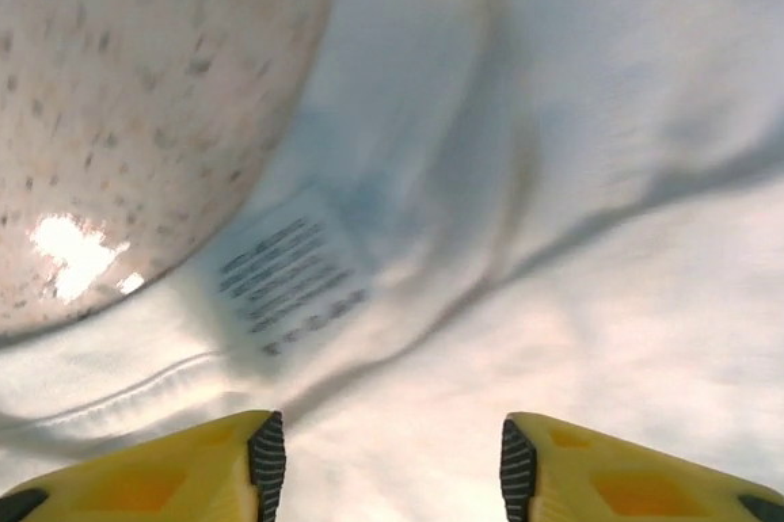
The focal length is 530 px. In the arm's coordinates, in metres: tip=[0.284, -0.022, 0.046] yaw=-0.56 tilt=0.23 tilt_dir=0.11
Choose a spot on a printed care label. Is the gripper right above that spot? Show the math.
Printed care label: pixel (288, 275)
Going straight down, the gripper lands at: (365, 346)
Offset right in the image ≈ -0.016 m
Offset up in the image ≈ 0.018 m
Image right, in the arm's axes = (cos(yaw), sin(yaw)) = (cos(-0.56), sin(-0.56)) = (0.847, -0.531)
Image up, in the arm's axes = (-sin(yaw), cos(yaw)) = (0.531, 0.847)
Move = offset right × image right + offset up × image up = -0.016 × (0.847, -0.531) + 0.018 × (0.531, 0.847) = (-0.004, 0.024) m
New position = tip + move = (0.284, -0.022) + (-0.004, 0.024) = (0.280, 0.002) m
Distance to move = √((-0.004)² + 0.024²) = 0.024 m
Lined up (within 0.02 m)? 0.024 ≥ 0.02, so no
